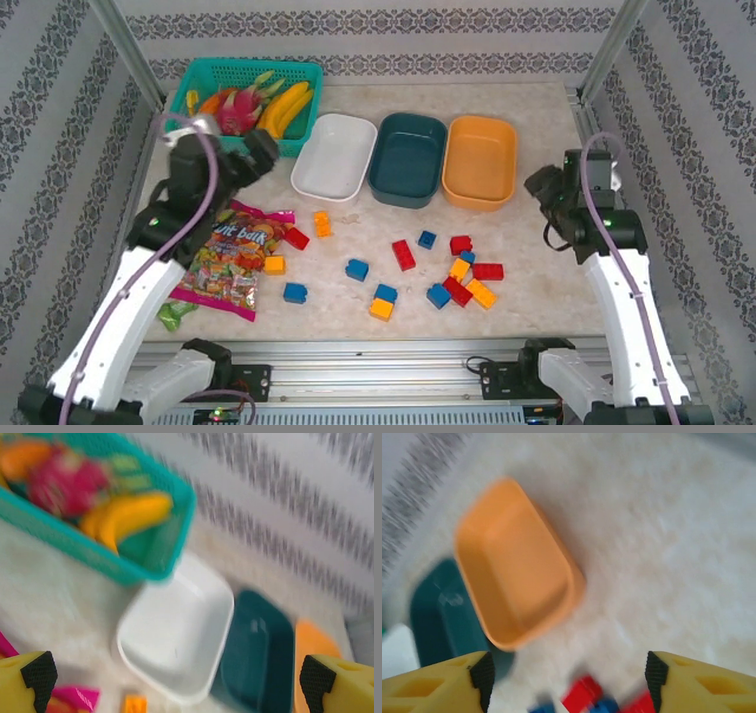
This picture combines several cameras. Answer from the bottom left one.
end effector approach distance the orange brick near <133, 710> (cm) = 15.5
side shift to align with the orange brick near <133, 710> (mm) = 60 to the left
